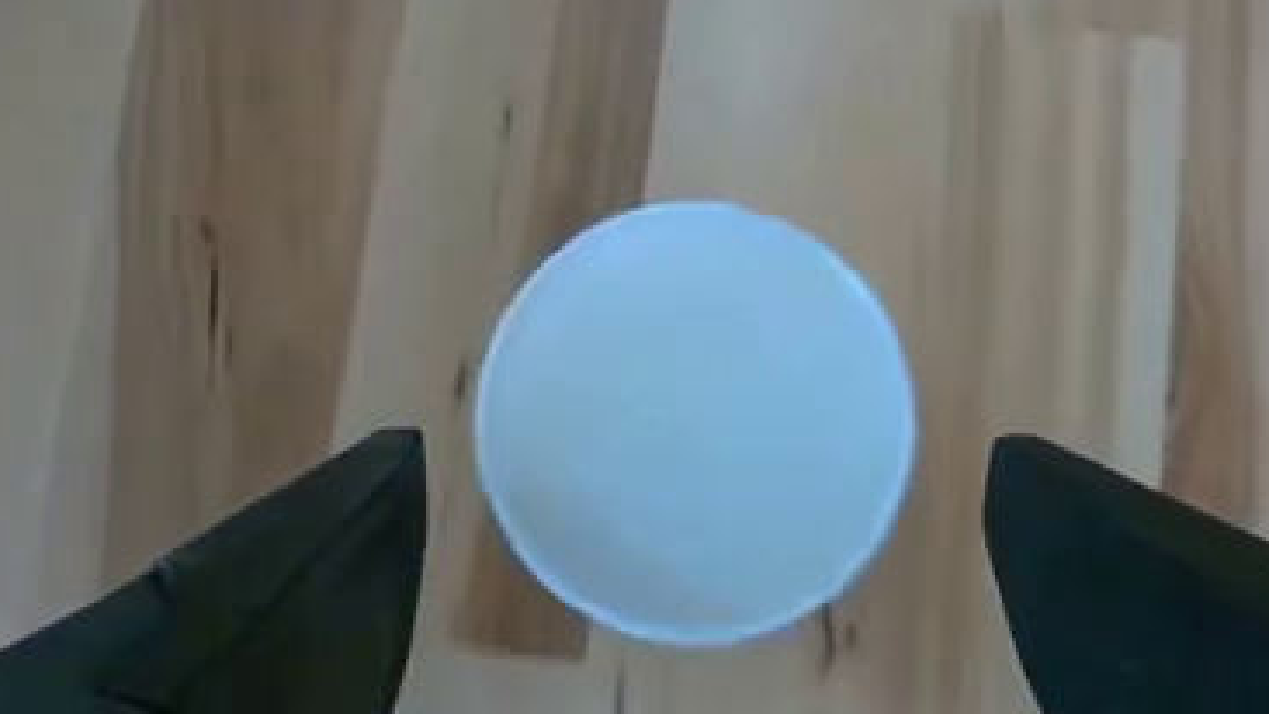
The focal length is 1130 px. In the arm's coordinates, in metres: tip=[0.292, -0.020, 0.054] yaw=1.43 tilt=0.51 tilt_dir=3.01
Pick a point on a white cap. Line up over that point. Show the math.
White cap: at (695, 403)
Where the gripper would land: (729, 489)
Offset right in the picture ≈ -0.003 m
Offset up in the picture ≈ 0.009 m
Picture right, in the arm's axes = (cos(yaw), sin(yaw)) = (cos(1.43), sin(1.43)) = (0.140, 0.990)
Picture up, in the arm's axes = (-sin(yaw), cos(yaw)) = (-0.990, 0.140)
Move = offset right · picture right + offset up · picture up = -0.003 · (0.140, 0.990) + 0.009 · (-0.990, 0.140) = (-0.009, -0.002) m
New position = tip + move = (0.292, -0.020) + (-0.009, -0.002) = (0.283, -0.022) m
Distance to move = √((-0.009)² + (-0.002)²) = 0.009 m
Lined up before the move (within 0.02 m)? 0.009 < 0.02, so yes
